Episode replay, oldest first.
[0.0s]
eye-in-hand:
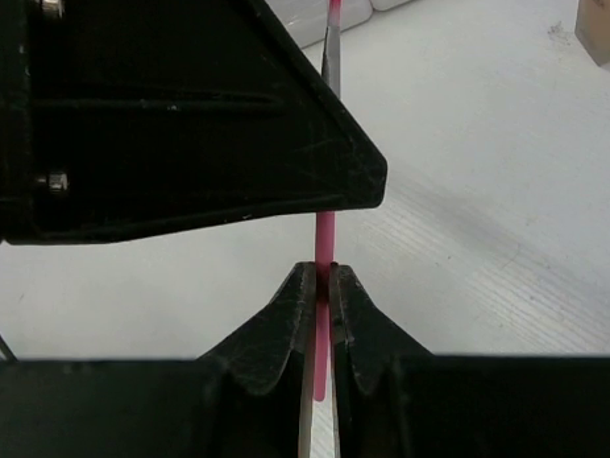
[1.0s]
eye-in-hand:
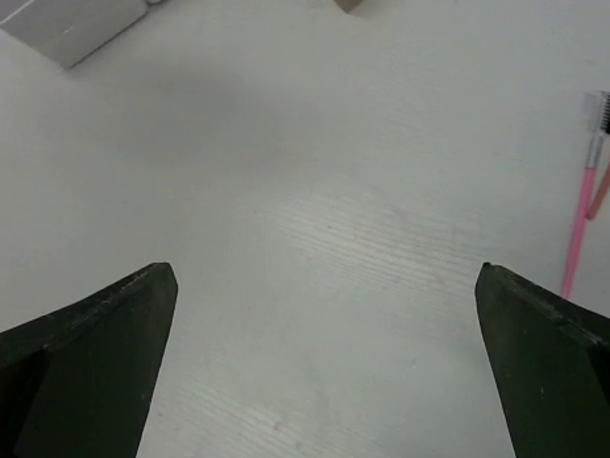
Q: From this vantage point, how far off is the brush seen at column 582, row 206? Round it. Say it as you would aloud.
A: Twenty-nine centimetres
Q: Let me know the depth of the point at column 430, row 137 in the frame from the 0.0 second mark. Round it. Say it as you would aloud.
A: Thirty-five centimetres
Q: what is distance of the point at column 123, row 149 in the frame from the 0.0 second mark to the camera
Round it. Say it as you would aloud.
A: Ten centimetres
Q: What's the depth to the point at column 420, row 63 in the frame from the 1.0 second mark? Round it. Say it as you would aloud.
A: Thirty-four centimetres
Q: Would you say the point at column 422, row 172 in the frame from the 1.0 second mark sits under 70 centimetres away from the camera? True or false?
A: True
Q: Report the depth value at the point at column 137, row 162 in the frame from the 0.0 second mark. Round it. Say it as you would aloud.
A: Ten centimetres
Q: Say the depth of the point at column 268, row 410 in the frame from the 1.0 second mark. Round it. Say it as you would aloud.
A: Thirty-three centimetres
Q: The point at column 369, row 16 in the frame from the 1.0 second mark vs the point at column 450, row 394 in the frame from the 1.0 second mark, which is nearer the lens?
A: The point at column 450, row 394 in the frame from the 1.0 second mark
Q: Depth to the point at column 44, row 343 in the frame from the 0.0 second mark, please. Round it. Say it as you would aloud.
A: Forty-three centimetres
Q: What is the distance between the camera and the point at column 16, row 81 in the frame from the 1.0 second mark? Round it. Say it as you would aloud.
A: Forty-five centimetres
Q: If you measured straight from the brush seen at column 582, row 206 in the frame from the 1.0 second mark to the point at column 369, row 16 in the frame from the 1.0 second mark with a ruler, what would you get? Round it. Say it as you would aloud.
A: Nineteen centimetres
